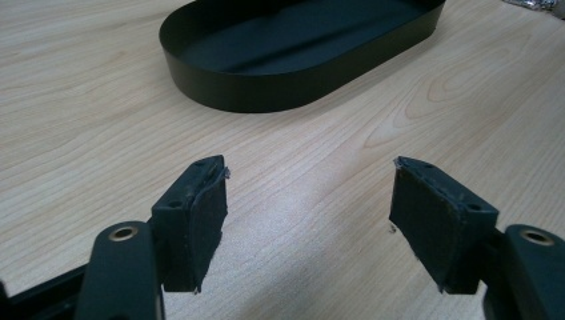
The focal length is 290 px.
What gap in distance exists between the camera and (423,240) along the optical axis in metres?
0.082

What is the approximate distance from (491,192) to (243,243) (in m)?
0.137

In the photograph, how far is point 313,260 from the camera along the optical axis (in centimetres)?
13.3

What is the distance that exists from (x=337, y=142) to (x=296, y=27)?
16.5 cm

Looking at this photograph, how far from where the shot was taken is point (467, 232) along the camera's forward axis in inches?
2.63

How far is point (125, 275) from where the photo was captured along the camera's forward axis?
54 mm

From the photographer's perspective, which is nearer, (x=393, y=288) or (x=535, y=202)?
(x=393, y=288)

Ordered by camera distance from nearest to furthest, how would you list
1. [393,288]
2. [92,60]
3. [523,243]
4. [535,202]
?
[523,243]
[393,288]
[535,202]
[92,60]

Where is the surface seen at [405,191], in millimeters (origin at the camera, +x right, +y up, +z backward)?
(39, -10, -90)

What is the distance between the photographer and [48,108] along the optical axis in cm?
20.7

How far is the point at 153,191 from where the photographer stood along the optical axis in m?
0.159

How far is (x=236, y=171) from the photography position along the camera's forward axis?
6.64 inches

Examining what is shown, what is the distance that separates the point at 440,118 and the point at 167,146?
185 millimetres

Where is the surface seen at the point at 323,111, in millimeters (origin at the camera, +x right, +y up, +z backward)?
(30, 34, -206)

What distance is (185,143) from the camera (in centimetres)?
18.4

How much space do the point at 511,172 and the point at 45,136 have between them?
0.289m

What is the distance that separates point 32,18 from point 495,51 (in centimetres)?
47.2

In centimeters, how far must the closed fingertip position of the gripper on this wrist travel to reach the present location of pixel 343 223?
4.7

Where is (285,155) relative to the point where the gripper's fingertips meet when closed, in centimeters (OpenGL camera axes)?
(-0.8, 0.9, -6.5)

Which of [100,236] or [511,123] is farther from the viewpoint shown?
[511,123]

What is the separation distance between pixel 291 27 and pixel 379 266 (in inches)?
9.72

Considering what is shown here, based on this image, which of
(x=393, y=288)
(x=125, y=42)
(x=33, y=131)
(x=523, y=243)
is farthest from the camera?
(x=125, y=42)

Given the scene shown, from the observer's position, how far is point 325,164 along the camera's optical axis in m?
0.172

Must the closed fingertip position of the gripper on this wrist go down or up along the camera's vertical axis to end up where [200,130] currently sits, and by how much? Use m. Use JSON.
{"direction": "up", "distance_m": 0.026}

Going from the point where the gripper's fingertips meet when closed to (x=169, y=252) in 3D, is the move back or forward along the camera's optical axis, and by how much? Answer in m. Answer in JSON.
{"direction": "back", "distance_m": 0.042}

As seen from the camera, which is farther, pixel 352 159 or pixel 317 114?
pixel 317 114

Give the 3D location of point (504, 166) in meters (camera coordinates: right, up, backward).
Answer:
(0.133, -0.004, -0.170)
